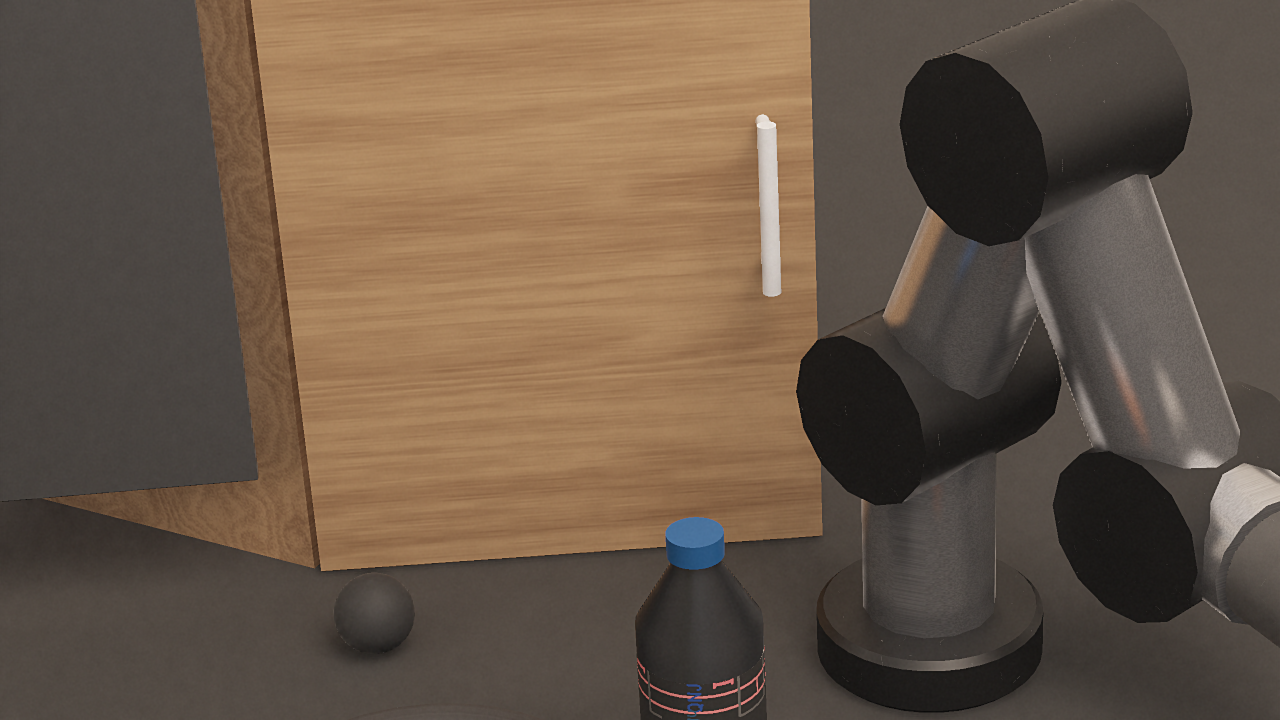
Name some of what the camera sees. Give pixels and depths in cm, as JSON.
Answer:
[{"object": "ball", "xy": [374, 613], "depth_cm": 164.1}]

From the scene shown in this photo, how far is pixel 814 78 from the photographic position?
2429 millimetres

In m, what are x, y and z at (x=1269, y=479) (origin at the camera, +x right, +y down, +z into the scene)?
(0.331, 0.063, 1.474)

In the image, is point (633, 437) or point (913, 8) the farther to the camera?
point (913, 8)

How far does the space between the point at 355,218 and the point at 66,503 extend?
344mm

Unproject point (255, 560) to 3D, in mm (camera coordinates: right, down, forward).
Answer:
(-243, 127, 1771)

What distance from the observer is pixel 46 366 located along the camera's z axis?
165.2 centimetres

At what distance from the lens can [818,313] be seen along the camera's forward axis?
2034 millimetres

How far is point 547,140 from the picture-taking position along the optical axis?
1.623 meters

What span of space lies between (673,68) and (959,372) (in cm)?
25.6

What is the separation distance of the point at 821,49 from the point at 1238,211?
0.479 meters

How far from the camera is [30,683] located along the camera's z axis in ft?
5.451

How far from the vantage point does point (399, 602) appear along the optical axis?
5.411ft

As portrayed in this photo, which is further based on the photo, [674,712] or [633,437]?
[633,437]

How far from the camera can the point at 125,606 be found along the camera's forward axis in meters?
1.731

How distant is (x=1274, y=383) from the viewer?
75.05 inches

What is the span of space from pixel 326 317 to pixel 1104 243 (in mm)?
495

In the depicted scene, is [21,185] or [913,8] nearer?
[21,185]
